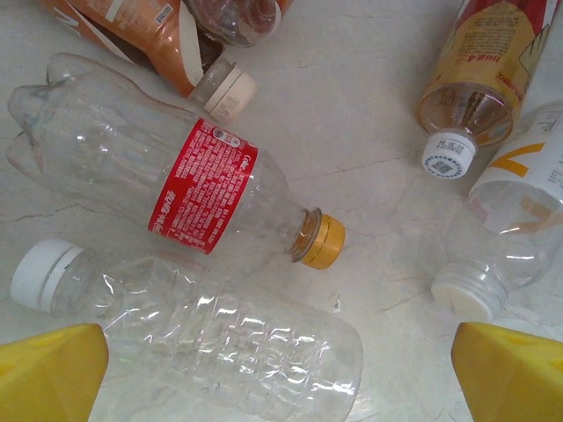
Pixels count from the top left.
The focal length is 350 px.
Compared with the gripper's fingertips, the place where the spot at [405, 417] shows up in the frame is lower.
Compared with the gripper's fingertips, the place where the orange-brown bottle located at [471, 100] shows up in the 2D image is higher.
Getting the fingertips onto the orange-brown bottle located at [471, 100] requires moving 5 in right, 2 in up and 7 in forward.
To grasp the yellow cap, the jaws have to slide right.
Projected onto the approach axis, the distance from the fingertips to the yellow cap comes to 3 in.
